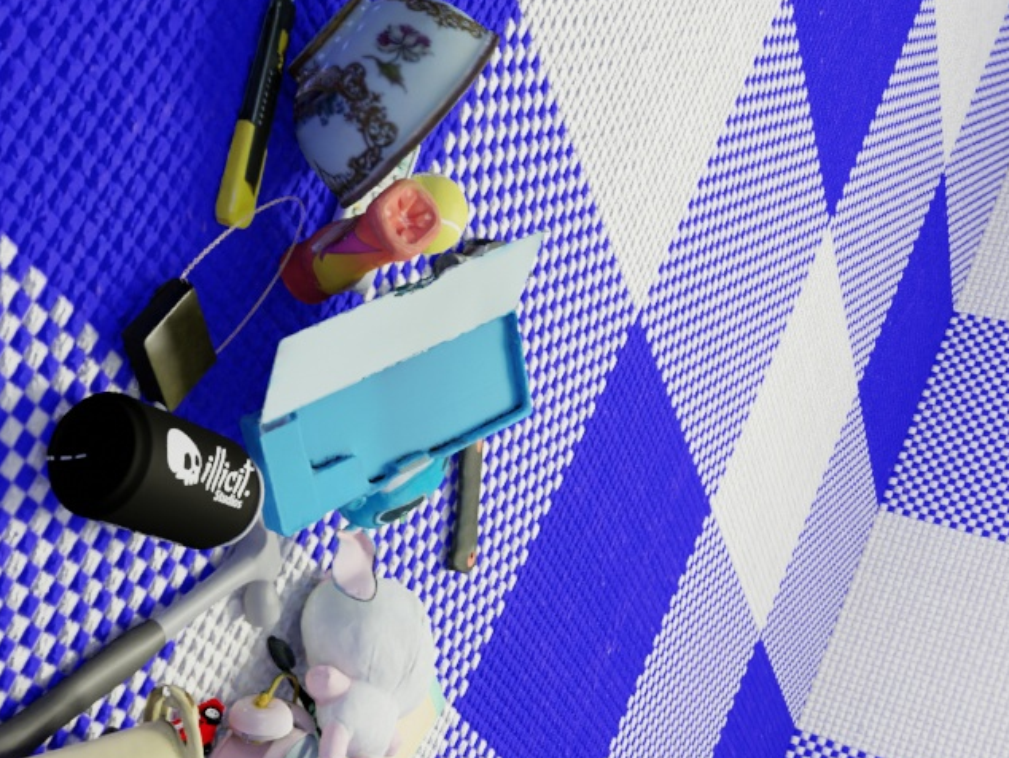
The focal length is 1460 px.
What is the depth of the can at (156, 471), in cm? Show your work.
Edges: (48, 440), (262, 500)
Actual span: about 14.3 cm
Span in the image = sqrt((262 - 48)^2 + (500 - 440)^2) = 222 px
Distance = focal length * actual span / span in the image = 1460 * 14.3 / 222 = 94.0 cm
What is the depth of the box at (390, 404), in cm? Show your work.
Edges: (539, 235), (272, 530)
Actual span: about 28.6 cm
Span in the image = sqrt((539 - 272)^2 + (530 - 235)^2) = 398 px
Distance = focal length * actual span / span in the image = 1460 * 28.6 / 398 = 104.9 cm
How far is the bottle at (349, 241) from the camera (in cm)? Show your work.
Edges: (288, 291), (433, 201)
Actual span: about 12.0 cm
Span in the image = sqrt((433 - 288)^2 + (291 - 201)^2) = 171 px
Distance = focal length * actual span / span in the image = 1460 * 12.0 / 171 = 102.5 cm
